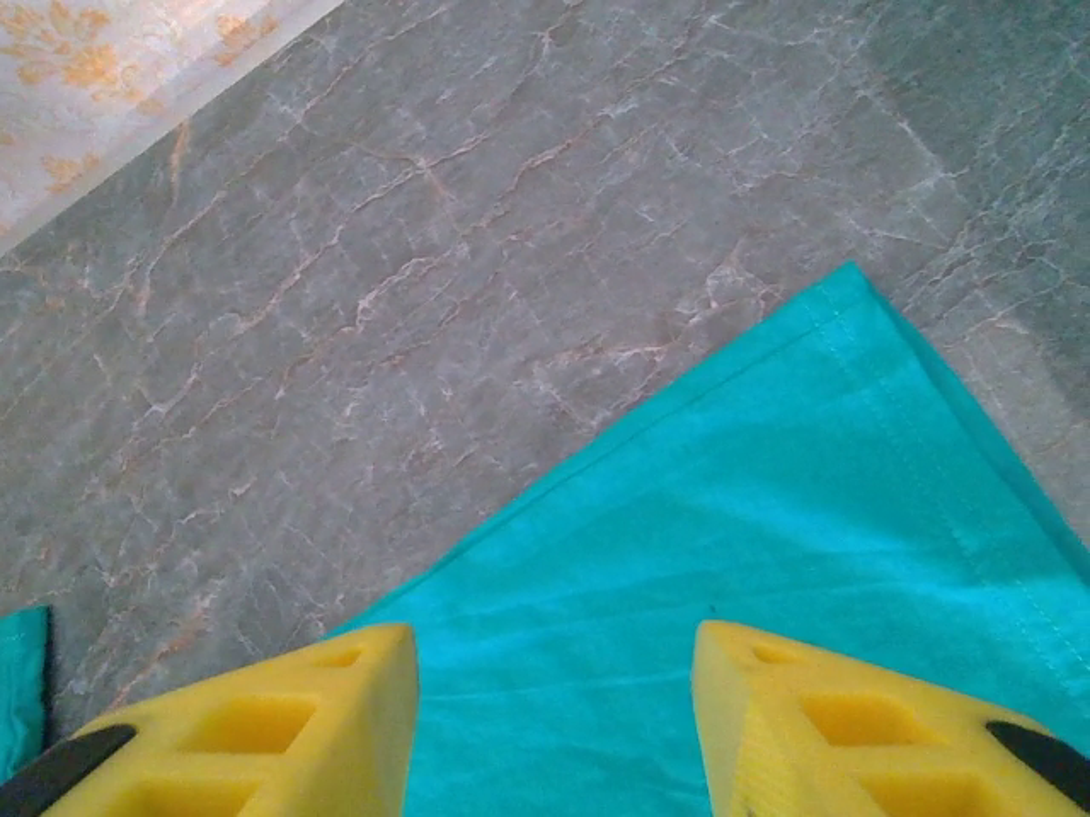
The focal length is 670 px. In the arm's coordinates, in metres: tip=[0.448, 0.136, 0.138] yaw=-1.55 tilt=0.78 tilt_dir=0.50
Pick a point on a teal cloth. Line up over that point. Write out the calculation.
Teal cloth: at (814, 489)
Where the gripper would land: (719, 600)
Gap right in the image ≈ 0.029 m
Gap up in the image ≈ 0.031 m
Image right, in the arm's axes = (cos(yaw), sin(yaw)) = (cos(-1.55), sin(-1.55)) = (0.021, -1.000)
Image up, in the arm's axes = (-sin(yaw), cos(yaw)) = (1.000, 0.021)
Move = gap right × image right + gap up × image up = 0.029 × (0.021, -1.000) + 0.031 × (1.000, 0.021) = (0.032, -0.028) m
New position = tip + move = (0.448, 0.136) + (0.032, -0.028) = (0.480, 0.108) m
Length of the move = √(0.032² + (-0.028)²) = 0.043 m
Already lined up (within 0.02 m)? 0.043 ≥ 0.02, so no
